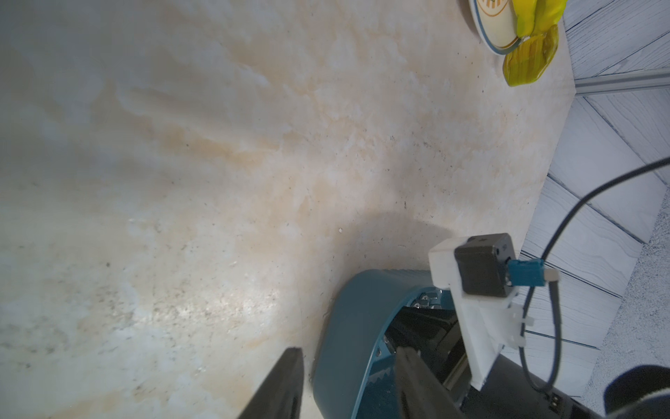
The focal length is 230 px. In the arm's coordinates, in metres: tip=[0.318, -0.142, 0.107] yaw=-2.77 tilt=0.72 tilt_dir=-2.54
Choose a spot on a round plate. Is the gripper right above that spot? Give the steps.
Round plate: pixel (494, 16)
Going straight down, the gripper lands at: (253, 262)
Error right in the picture ≈ 0.276 m
Error up in the picture ≈ 0.192 m
Picture right, in the arm's axes = (cos(yaw), sin(yaw)) = (cos(-2.77), sin(-2.77)) = (-0.932, -0.363)
Picture up, in the arm's axes = (-sin(yaw), cos(yaw)) = (0.363, -0.932)
Move = error right * picture right + error up * picture up = 0.276 * (-0.932, -0.363) + 0.192 * (0.363, -0.932) = (-0.188, -0.279) m
Goal = tip + move = (0.318, -0.142) + (-0.188, -0.279) = (0.130, -0.421) m
Length of the move = sqrt((-0.188)^2 + (-0.279)^2) = 0.336 m
Lined up (within 0.02 m)? 0.336 >= 0.02, so no
